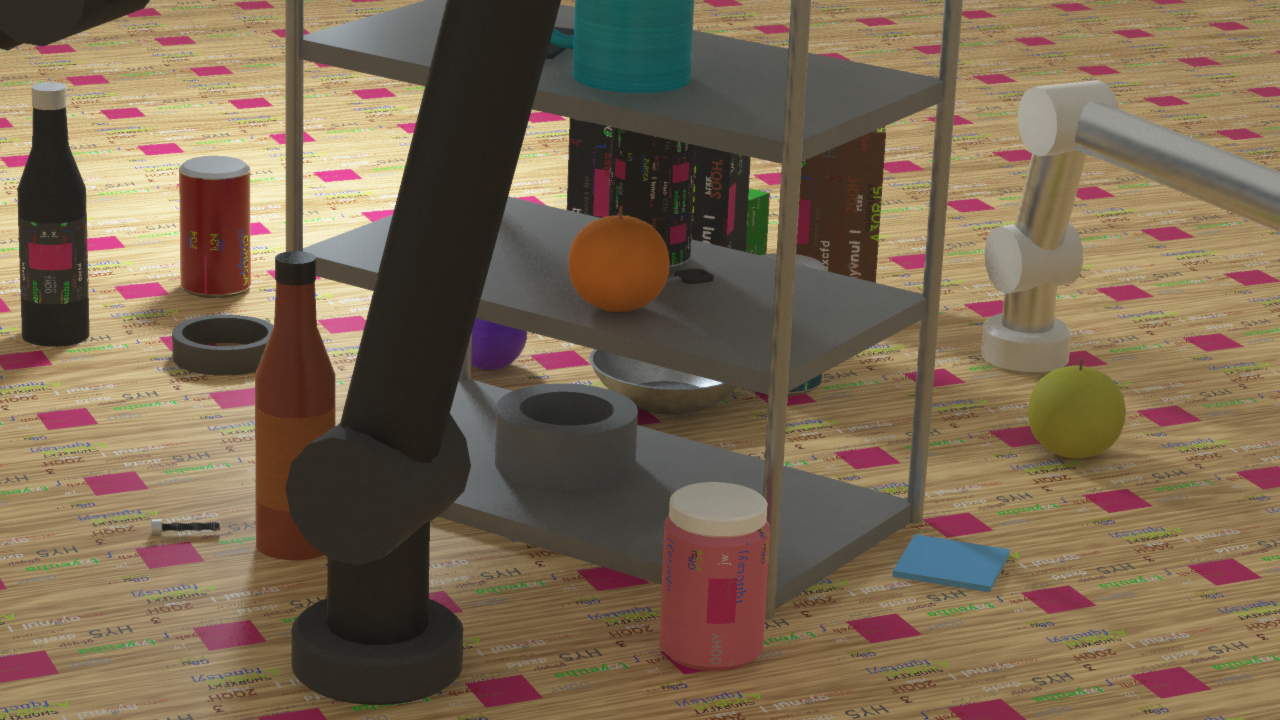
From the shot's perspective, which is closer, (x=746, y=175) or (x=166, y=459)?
(x=166, y=459)

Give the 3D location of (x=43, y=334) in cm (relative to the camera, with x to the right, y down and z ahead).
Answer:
(-53.1, -2.3, 273.3)

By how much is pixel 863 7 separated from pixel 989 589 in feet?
6.177

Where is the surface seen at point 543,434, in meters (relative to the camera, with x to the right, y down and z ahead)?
(-0.076, 0.059, 2.414)

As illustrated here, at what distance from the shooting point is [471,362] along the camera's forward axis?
2.654 metres

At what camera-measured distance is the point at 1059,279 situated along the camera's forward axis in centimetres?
275.7

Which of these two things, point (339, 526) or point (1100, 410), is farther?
point (1100, 410)

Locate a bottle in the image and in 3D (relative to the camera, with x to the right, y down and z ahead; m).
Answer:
(52, 229), at (-0.517, -0.115, 2.699)

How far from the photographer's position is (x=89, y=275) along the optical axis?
2.925m

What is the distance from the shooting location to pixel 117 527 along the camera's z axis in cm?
236.5

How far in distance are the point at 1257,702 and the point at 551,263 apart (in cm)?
64.8

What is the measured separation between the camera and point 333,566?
6.898ft

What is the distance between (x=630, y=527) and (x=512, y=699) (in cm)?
28.3

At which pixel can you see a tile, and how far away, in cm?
(951, 563), 235.0 cm

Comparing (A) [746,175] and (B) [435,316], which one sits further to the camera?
(A) [746,175]

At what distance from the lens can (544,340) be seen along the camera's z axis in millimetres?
2803

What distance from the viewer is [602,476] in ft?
7.981

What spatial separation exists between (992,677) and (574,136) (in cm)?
81.9

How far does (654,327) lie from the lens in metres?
2.282
